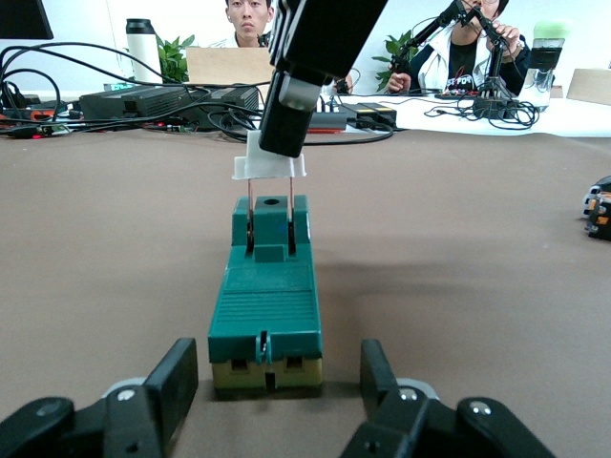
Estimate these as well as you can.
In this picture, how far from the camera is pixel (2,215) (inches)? 12.3 in
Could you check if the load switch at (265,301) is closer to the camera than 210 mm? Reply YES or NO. YES
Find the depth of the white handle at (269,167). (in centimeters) 19.9 cm
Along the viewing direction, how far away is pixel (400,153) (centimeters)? 51.1 cm
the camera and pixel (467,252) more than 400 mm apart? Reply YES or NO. NO
